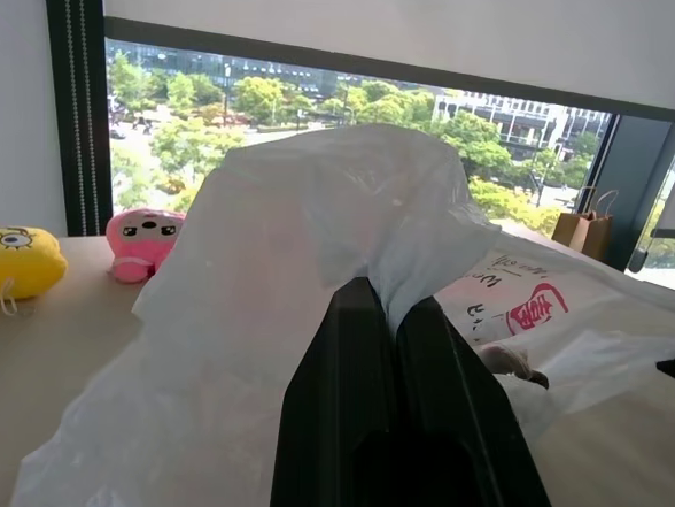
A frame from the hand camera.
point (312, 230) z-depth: 12.1 cm
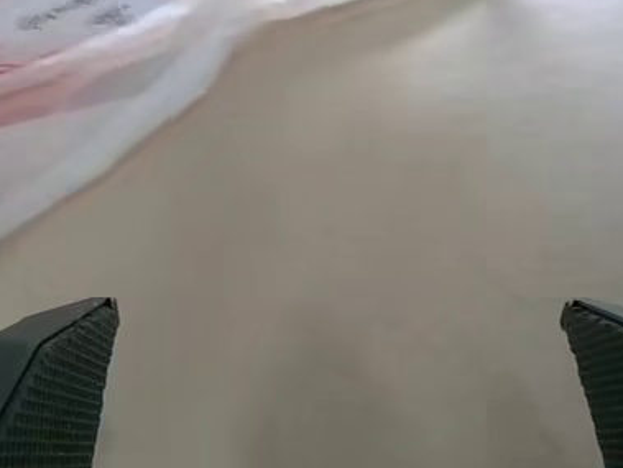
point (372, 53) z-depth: 22.7 cm
